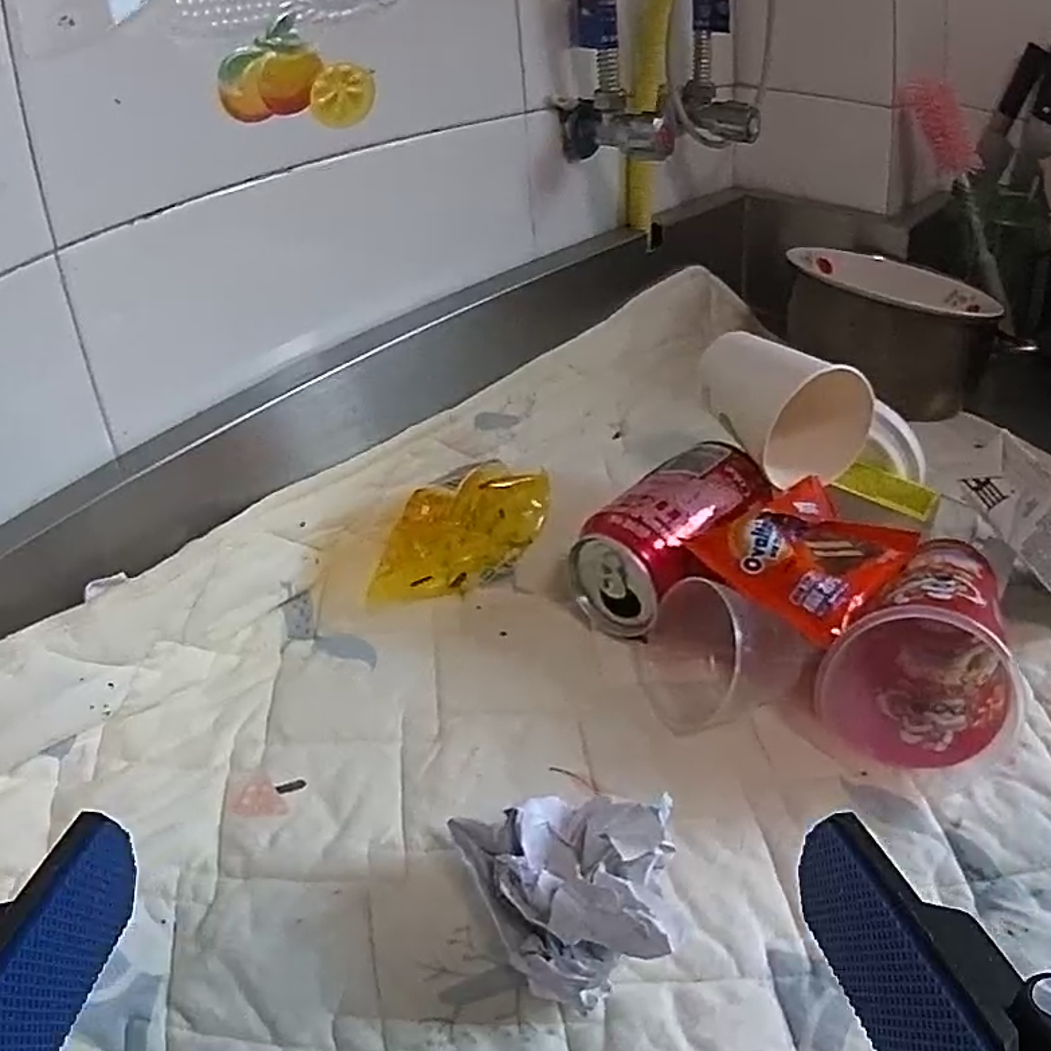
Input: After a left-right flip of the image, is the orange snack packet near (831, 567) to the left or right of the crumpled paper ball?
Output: Left
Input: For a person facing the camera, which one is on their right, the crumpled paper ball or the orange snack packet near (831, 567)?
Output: The crumpled paper ball
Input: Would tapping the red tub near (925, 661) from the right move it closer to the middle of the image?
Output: Yes
